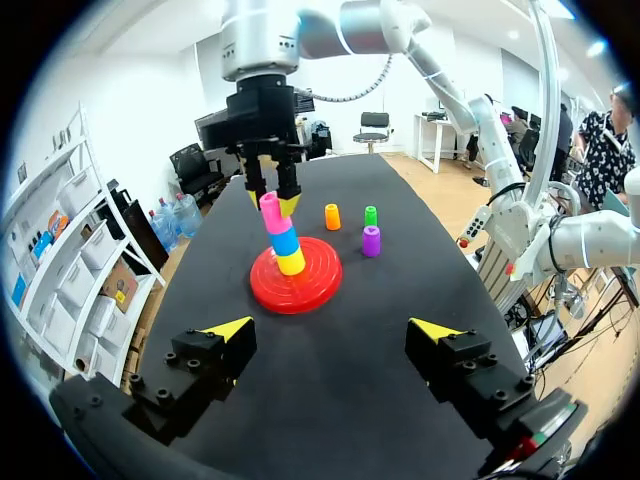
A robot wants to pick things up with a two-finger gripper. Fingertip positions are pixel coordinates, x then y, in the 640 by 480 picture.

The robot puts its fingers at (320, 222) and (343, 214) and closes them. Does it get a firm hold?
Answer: Yes

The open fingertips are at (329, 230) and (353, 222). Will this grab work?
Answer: No

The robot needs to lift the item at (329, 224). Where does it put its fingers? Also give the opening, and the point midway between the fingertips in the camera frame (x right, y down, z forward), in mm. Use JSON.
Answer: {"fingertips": [[321, 220], [343, 218]], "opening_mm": 50, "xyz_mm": [6, -57, 478]}

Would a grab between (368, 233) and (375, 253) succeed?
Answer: Yes

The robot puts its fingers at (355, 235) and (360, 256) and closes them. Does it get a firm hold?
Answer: No

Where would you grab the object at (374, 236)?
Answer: [[358, 243], [384, 243]]

